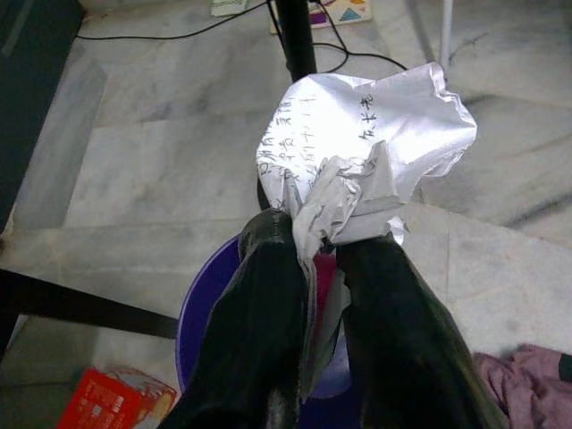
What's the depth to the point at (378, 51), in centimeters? Depth: 88.4 centimeters.
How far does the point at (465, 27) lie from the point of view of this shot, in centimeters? Approximately 86.9 centimeters.
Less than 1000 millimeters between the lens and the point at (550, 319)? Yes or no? yes
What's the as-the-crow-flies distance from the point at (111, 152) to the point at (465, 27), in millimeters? Somewhere around 930 millimeters.
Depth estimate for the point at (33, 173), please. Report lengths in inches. Roughly 36.5 inches.
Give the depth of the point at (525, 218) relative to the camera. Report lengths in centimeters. 67.3 centimeters from the camera.
